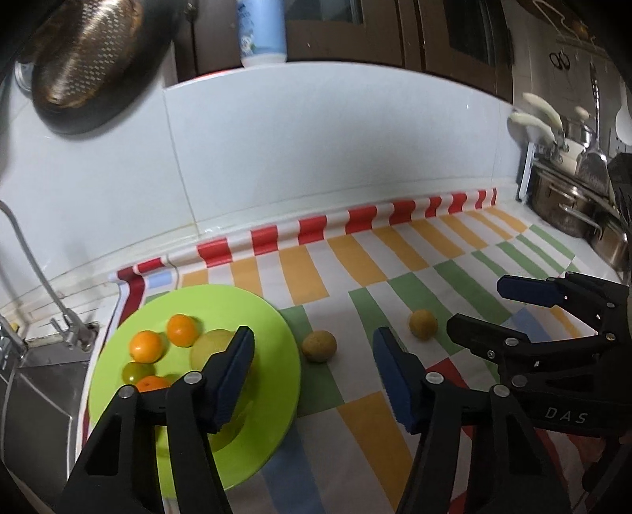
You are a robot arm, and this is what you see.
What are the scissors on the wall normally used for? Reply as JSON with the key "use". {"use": "cutting things"}
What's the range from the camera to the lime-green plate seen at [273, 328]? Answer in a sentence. Its depth is about 20.7 cm.
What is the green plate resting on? A colourful checked cloth
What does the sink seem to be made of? It seems to be made of stainless steel.
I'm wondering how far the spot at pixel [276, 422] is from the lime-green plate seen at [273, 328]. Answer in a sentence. The distance is about 8.6 cm.
